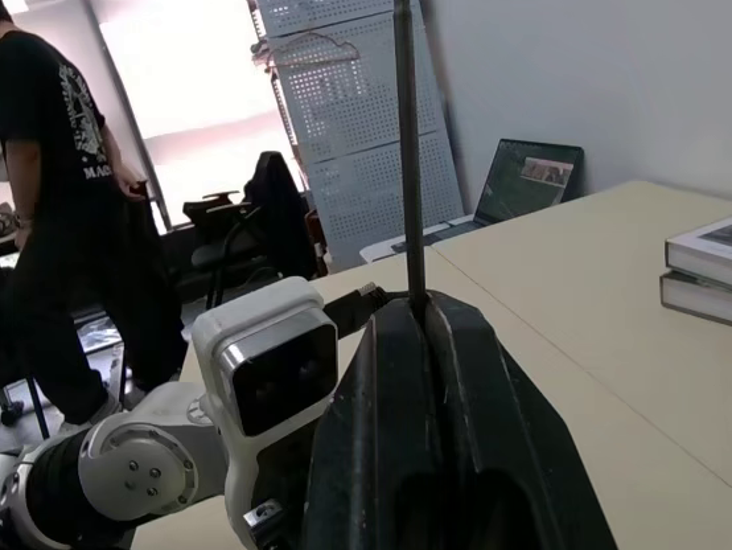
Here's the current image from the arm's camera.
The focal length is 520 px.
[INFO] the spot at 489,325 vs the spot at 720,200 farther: The spot at 720,200
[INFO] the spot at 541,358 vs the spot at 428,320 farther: The spot at 541,358
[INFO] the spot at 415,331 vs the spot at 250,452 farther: The spot at 250,452
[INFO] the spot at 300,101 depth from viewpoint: 140.8cm
